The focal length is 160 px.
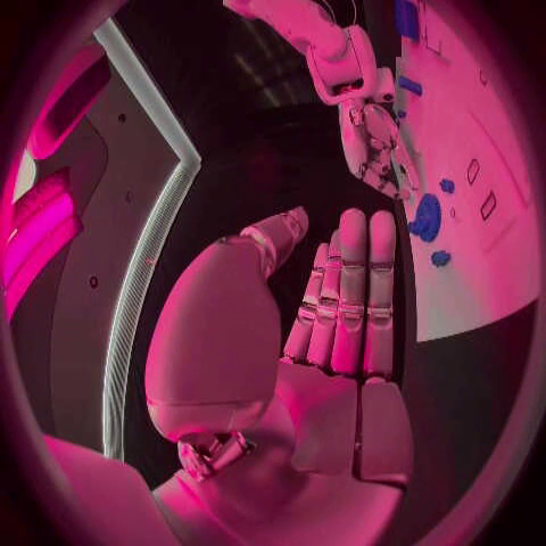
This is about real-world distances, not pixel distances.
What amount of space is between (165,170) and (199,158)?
469 millimetres

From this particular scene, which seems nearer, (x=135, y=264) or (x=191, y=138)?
(x=135, y=264)

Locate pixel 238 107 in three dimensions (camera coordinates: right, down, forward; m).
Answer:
(-0.360, -1.278, 1.141)

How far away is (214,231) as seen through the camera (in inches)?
37.28

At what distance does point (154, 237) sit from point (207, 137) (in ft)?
3.542

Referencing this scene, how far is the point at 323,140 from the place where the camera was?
2.957 ft

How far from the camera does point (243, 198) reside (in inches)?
37.90

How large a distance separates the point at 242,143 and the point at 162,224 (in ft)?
3.033

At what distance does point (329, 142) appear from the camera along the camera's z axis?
0.876 m

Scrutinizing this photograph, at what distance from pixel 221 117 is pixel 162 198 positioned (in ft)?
2.899

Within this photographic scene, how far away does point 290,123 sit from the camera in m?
1.097

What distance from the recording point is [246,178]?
1.030 meters

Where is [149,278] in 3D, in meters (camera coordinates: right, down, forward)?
(-0.961, 0.027, 0.952)

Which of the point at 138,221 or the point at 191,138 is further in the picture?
the point at 191,138

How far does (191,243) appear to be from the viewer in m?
0.976

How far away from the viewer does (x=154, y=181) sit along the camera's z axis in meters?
1.070

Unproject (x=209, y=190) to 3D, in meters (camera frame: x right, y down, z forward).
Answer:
(-0.540, -0.546, 1.141)

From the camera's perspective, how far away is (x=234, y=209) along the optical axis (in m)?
0.953

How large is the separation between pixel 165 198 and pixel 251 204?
884 mm

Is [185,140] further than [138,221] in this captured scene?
Yes

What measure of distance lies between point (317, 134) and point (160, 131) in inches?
63.87
